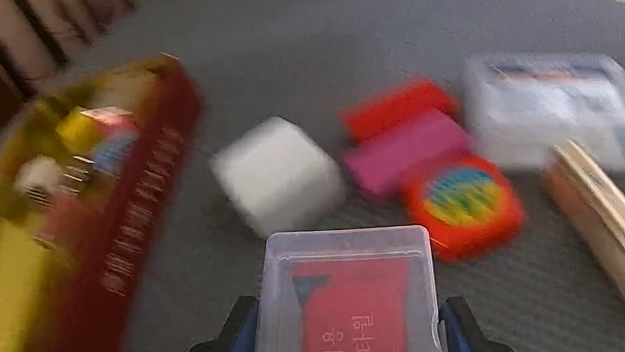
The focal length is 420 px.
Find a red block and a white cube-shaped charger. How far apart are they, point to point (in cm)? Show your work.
Red block: at (393, 105), depth ≈ 23.0 cm
White cube-shaped charger: at (279, 173), depth ≈ 20.0 cm
Gap across the image ≈ 7.1 cm
Depth gap = 23.0 - 20.0 = 3.0 cm
Distance = √(gap across the image² + depth gap²) = √(7.1² + 3.0²) = 7.7 cm
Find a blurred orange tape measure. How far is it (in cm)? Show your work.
Pixel: (460, 204)
Edge pixels: (439, 170), (492, 249)
Apparent span = √((492 - 439)² + (249 - 170)²) = 95 px
Actual span ≈ 4.3 cm
Distance from the camera = focal length · actual span / apparent span = 420 · 4.3 / 95 = 19.0 cm
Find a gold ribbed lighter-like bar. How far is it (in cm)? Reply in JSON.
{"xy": [611, 228], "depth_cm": 14.4}
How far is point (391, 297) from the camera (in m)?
0.11
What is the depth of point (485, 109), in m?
0.19
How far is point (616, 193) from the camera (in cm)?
14.8
